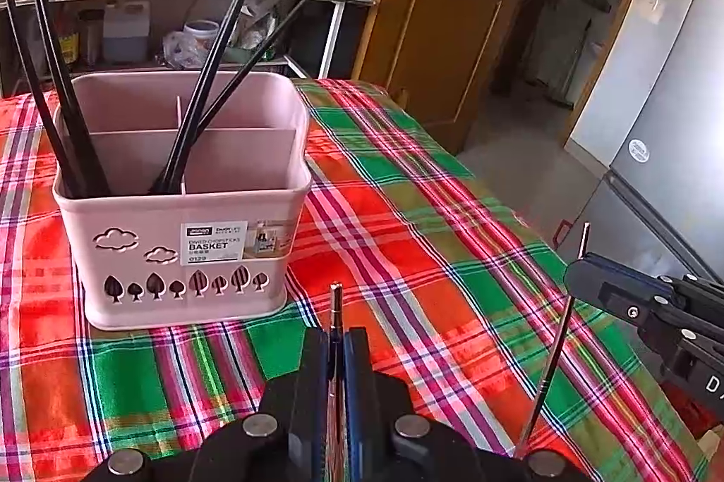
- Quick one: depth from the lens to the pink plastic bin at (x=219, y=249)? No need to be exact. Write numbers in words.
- two hundred fifty millimetres
